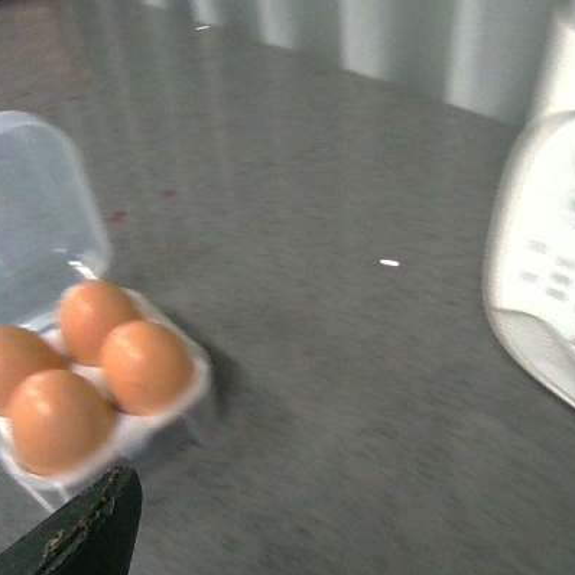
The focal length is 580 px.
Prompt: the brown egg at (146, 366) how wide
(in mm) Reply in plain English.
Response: I'd put it at 38 mm.

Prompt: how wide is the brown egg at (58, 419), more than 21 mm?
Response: yep

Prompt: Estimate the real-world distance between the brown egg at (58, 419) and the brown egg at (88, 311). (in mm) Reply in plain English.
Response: About 66 mm.

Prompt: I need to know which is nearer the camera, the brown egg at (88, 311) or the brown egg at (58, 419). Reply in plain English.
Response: The brown egg at (58, 419) is closer.

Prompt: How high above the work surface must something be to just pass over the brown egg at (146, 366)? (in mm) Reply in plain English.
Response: Its top is 61 mm up.

